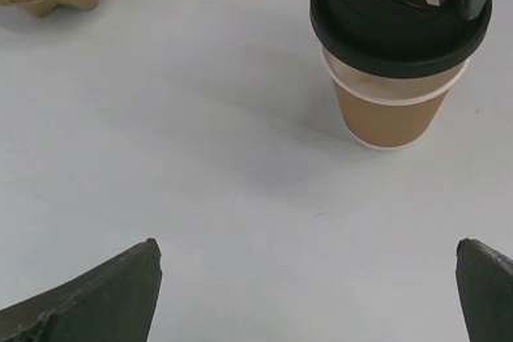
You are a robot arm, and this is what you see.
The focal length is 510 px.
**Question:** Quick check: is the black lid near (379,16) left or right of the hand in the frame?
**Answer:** right

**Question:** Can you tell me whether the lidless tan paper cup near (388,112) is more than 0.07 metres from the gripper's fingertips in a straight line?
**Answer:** Yep

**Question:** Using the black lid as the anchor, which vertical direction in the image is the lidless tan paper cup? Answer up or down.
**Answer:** down

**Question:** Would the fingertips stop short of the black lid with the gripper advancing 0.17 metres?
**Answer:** Nope

